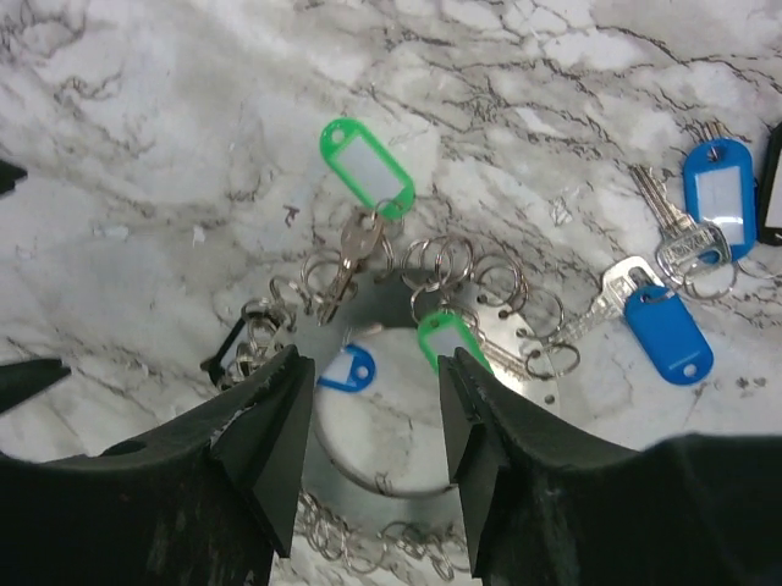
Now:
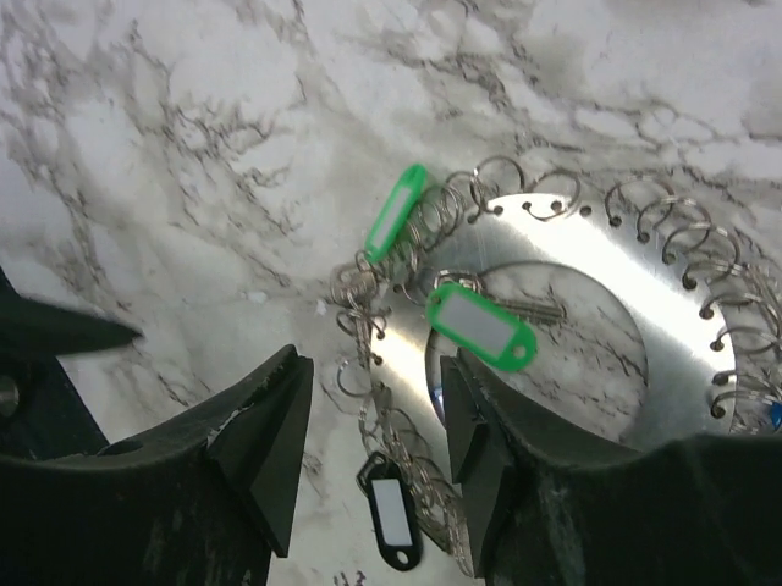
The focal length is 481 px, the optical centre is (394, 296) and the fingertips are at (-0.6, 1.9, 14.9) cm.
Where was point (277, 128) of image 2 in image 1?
[95, 22]
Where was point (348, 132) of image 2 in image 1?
[191, 26]
